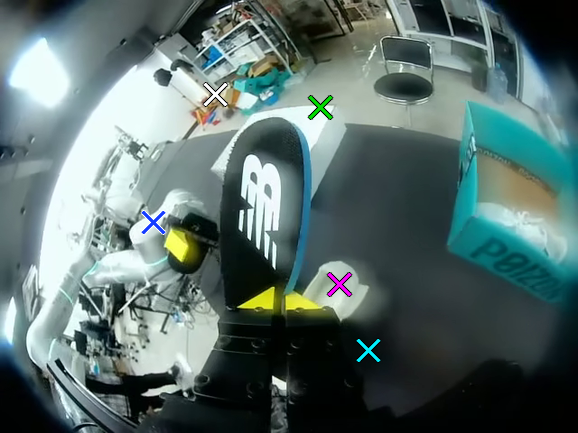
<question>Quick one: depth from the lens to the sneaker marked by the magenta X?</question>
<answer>0.265 metres</answer>
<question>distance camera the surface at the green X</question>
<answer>0.478 metres</answer>
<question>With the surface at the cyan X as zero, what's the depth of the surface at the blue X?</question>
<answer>0.100 metres</answer>
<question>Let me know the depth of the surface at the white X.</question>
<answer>3.765 metres</answer>
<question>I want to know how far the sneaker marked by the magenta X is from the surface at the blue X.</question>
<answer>0.406 metres</answer>
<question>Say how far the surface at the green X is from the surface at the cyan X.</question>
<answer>0.608 metres</answer>
